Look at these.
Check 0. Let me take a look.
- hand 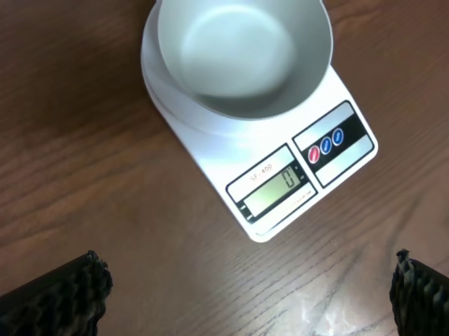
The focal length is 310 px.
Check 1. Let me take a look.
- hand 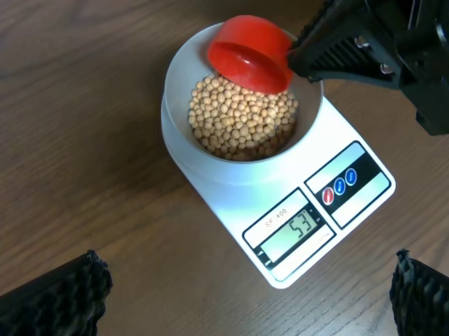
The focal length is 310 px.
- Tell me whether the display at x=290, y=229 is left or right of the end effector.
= right
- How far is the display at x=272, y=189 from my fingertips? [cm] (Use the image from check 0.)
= 17.2
